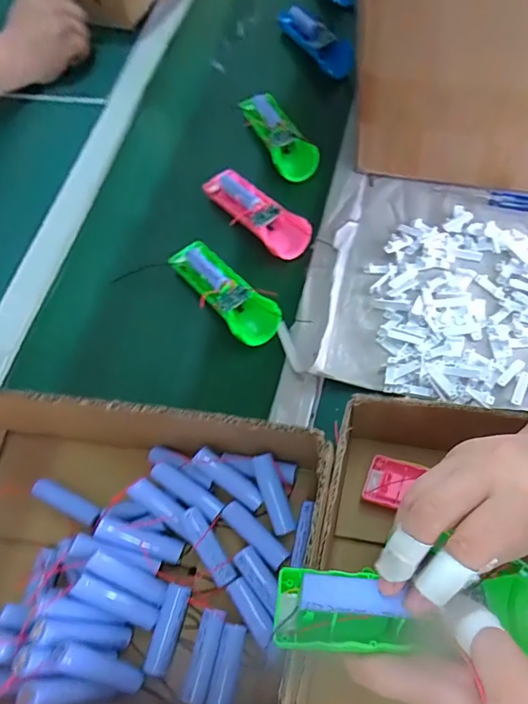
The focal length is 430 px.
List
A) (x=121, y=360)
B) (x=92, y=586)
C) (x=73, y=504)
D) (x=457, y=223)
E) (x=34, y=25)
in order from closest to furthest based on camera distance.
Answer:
(x=92, y=586) < (x=73, y=504) < (x=457, y=223) < (x=121, y=360) < (x=34, y=25)

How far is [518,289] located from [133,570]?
18.61 inches

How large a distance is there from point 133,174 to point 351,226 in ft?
0.84

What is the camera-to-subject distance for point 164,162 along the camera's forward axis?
0.61 meters

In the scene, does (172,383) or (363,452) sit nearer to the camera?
(363,452)

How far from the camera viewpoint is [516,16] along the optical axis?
0.44 m

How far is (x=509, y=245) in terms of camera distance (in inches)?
19.74

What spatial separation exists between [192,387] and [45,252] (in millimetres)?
209

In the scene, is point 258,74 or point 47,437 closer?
point 47,437

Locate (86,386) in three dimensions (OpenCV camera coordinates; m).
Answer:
(-0.206, 0.057, 0.574)

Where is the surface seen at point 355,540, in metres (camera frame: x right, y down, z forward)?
(0.079, 0.167, 0.341)

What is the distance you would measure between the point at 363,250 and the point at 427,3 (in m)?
0.21

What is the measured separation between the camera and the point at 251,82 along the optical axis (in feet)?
2.78

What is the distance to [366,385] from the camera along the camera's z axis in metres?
0.43

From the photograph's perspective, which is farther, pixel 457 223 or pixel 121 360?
pixel 121 360

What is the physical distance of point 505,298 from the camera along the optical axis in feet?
1.53

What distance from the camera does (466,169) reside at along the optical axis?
560 mm

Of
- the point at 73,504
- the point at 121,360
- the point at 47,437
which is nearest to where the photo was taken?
the point at 73,504

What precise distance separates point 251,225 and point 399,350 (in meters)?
0.23

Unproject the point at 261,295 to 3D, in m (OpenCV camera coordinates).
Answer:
(0.003, -0.048, 0.500)

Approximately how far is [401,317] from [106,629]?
0.40 m

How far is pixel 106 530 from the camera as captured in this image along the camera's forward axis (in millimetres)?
341

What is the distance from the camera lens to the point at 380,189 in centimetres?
59.6
